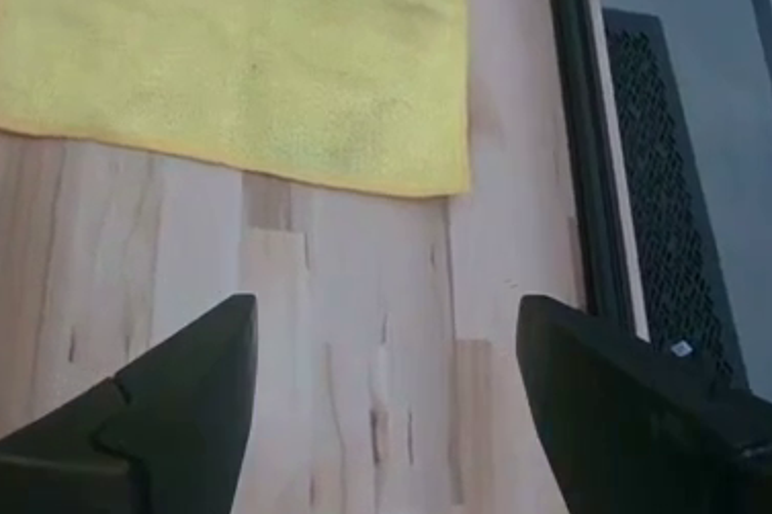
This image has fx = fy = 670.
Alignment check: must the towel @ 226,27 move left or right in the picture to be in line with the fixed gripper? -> right
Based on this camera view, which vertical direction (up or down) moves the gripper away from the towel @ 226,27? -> down
